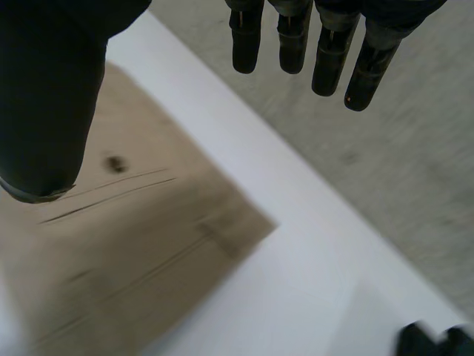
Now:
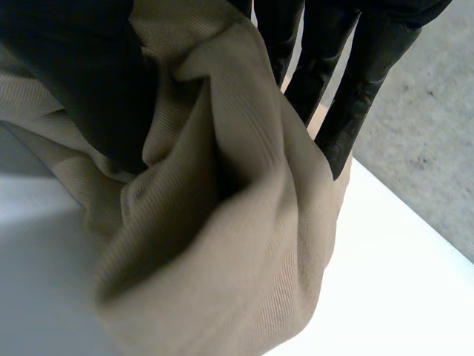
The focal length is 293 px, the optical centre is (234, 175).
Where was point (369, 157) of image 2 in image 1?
[307, 151]
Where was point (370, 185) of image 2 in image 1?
[301, 180]
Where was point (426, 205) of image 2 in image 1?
[354, 194]
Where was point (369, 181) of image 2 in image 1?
[301, 176]
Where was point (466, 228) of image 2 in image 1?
[385, 215]
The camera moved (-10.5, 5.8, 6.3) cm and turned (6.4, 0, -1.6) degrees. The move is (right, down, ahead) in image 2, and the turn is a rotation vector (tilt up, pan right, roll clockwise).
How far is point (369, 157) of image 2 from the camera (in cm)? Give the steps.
Same point in image 1: (307, 151)
Lens distortion: small
Without the rotation = (307, 151) rotated by (-6.4, 0, 1.6) degrees = (307, 186)
Disparity in x = 307 - 369 = -62 px
Pixels from centre = 307 - 234 = 73 px
Depth = (focal length × move right - pixels from centre × move ahead) / disparity = (293 × (-10.5) - 73 × 6.3) / (-62) = (-3076.5 - 459.9) / (-62) = -3536.4 / (-62) = 57.0 cm
